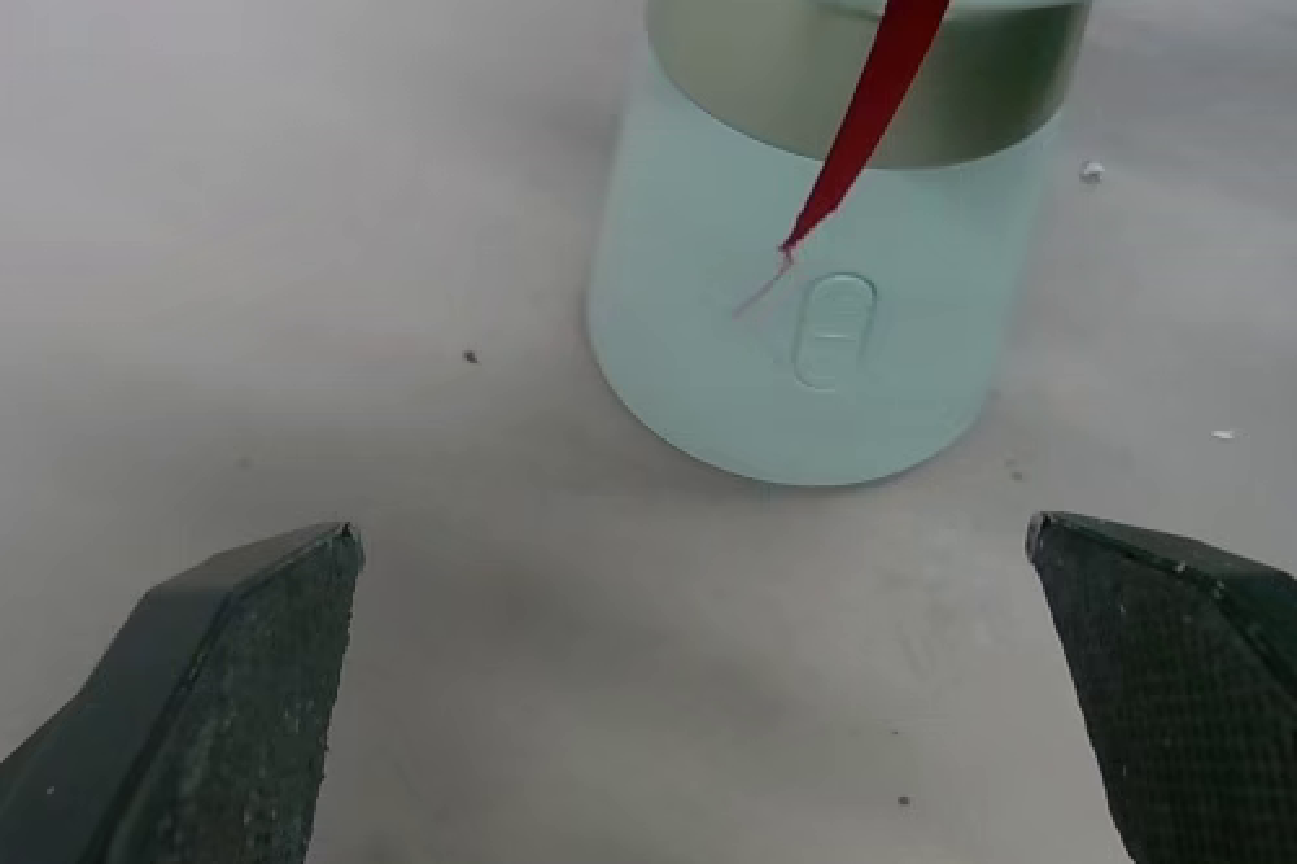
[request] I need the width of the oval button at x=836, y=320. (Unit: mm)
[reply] Around 10mm
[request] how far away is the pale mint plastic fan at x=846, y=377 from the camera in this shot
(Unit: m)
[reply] Around 0.164m
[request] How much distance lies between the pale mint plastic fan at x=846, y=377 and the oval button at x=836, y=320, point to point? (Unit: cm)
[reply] Around 1.2cm
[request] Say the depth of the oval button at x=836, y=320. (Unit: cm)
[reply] Around 15.6cm
